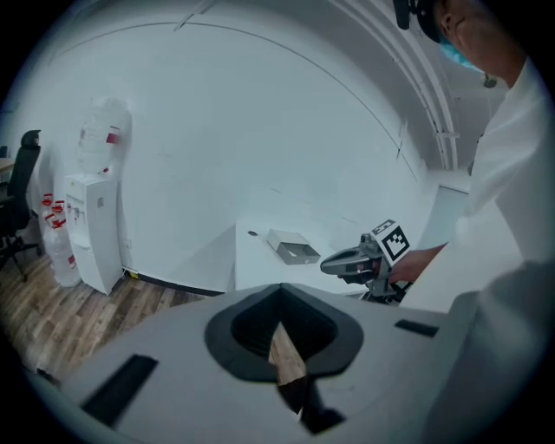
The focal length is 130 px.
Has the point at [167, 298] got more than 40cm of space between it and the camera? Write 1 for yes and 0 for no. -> 1
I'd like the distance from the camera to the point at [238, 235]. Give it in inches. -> The camera is 27.2in from the point at [238, 235].
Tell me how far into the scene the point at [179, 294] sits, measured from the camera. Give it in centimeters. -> Its depth is about 80.9cm.
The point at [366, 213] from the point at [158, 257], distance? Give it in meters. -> The distance is about 1.844m.
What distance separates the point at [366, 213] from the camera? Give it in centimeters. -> Close to 119.5cm.
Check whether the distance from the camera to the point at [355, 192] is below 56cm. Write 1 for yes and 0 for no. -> 0
